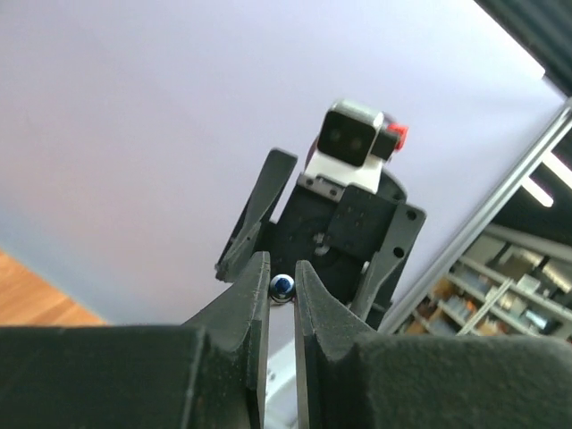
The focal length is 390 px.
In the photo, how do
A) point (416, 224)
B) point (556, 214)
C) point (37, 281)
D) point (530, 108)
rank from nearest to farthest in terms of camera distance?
point (416, 224) < point (37, 281) < point (530, 108) < point (556, 214)

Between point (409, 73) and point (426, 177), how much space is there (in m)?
0.21

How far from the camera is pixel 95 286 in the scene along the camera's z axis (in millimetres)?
811

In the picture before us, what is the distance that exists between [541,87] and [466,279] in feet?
16.54

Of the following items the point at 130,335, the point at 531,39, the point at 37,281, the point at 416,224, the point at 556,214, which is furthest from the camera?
the point at 556,214

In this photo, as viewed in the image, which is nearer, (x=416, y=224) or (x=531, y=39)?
(x=416, y=224)

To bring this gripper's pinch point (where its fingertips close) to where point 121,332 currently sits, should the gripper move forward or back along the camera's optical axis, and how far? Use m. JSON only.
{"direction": "back", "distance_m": 0.115}

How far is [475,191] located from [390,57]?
12.72 inches

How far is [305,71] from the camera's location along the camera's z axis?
753mm

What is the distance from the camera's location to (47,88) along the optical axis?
741 millimetres

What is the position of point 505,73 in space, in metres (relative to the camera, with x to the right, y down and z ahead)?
(0.431, -0.277, 0.755)

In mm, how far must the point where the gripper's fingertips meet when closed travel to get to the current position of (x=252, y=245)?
93

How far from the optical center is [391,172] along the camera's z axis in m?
0.79

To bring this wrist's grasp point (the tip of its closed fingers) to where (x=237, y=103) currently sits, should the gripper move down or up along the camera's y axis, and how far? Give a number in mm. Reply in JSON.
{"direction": "up", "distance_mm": 239}

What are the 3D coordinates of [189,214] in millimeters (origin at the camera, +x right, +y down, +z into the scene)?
(-198, -1, 795)

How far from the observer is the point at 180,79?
29.51 inches

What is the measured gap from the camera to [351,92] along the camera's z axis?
76.4cm

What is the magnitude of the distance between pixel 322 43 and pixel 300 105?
0.12 metres

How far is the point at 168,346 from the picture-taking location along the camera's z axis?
33 millimetres

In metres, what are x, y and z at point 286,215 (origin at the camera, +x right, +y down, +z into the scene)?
(0.000, 0.001, 0.294)

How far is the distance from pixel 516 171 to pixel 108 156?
0.82 m

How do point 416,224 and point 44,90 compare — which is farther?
point 44,90

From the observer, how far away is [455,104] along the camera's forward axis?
2.518 ft

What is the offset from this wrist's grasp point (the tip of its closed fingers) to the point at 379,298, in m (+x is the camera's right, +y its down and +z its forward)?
(0.064, 0.037, 0.112)

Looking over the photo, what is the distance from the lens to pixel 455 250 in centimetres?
80.5

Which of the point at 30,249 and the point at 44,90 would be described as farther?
the point at 30,249

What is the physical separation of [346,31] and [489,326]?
4.93m
